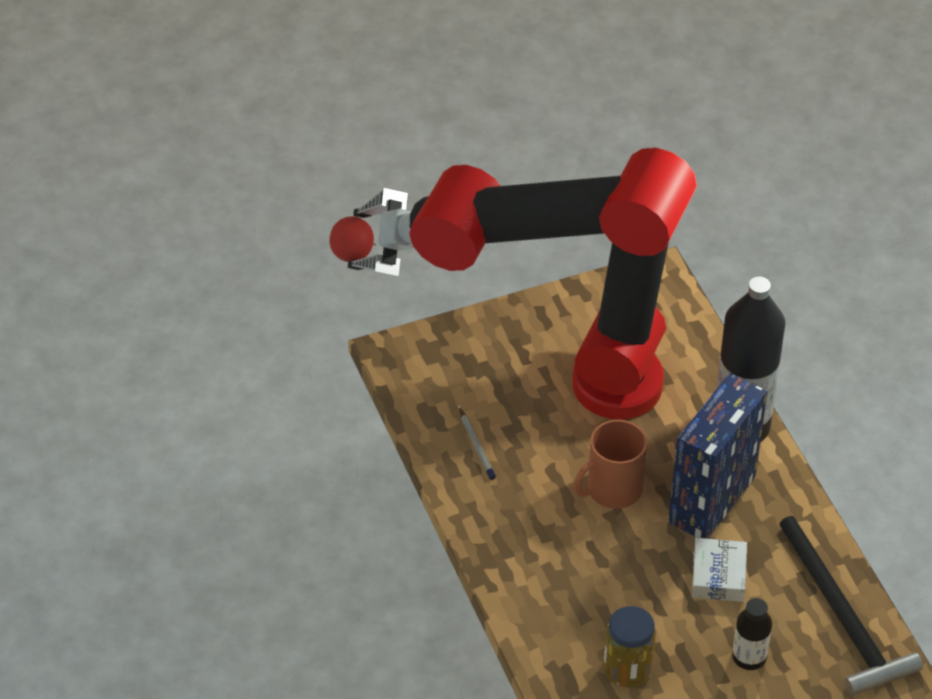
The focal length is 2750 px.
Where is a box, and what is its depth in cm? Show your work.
Pixel: (717, 457)
Edges: (705, 538), (727, 375)
Size in the image = sqrt((727 - 705)^2 + (538 - 375)^2) = 164 px
Actual size: about 24.2 cm
Distance from the camera = focal length * actual size / size in the image = 2750 * 24.2 / 164 = 405.8 cm
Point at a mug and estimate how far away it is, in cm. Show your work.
Pixel: (614, 464)
Edges: (601, 505), (632, 423)
Size in the image = sqrt((632 - 601)^2 + (505 - 423)^2) = 88 px
Actual size: about 12.9 cm
Distance from the camera = focal length * actual size / size in the image = 2750 * 12.9 / 88 = 403.1 cm
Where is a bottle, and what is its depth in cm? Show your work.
Pixel: (754, 342)
Edges: (721, 353), (779, 361)
Size in the image = sqrt((779 - 721)^2 + (361 - 353)^2) = 59 px
Actual size: about 8.5 cm
Distance from the camera = focal length * actual size / size in the image = 2750 * 8.5 / 59 = 396.2 cm
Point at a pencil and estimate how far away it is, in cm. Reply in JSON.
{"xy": [477, 445], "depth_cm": 409.7}
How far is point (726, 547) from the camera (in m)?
3.95
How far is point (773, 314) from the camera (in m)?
3.93
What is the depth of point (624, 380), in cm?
408.1
